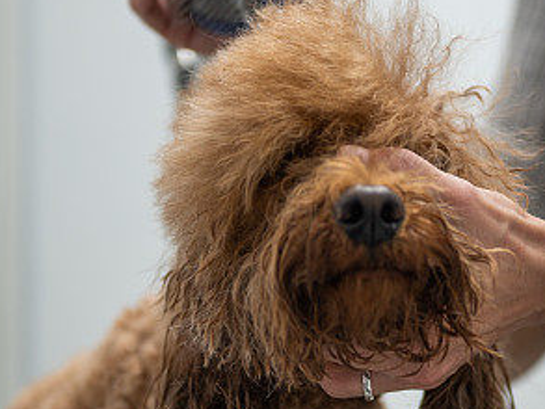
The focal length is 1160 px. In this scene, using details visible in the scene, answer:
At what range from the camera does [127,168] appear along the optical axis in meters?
1.86

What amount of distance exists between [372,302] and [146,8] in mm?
386

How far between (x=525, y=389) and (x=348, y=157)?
4.12 ft

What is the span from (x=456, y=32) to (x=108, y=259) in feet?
3.73

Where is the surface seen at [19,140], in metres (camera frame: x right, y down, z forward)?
(-0.38, -0.10, 1.83)

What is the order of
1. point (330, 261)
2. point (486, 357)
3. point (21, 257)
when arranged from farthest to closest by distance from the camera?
point (21, 257) > point (486, 357) > point (330, 261)

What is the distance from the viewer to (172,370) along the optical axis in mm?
808

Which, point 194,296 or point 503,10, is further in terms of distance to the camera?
point 503,10

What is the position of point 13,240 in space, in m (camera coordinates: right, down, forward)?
(-0.38, 0.05, 1.81)

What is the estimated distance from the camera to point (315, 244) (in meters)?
0.65

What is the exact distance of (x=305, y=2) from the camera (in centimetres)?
76

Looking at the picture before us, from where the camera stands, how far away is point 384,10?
755 millimetres

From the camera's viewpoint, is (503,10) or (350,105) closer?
(350,105)

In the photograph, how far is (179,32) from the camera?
3.05ft

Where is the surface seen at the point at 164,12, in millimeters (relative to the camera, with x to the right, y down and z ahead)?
(-85, -154, 940)

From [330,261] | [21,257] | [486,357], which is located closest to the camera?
[330,261]

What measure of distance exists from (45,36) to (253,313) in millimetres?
1260

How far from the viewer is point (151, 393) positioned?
0.85m

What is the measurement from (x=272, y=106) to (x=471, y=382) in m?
0.25

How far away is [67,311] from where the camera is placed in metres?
1.84

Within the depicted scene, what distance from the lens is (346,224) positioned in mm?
639

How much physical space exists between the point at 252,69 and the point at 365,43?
77 millimetres
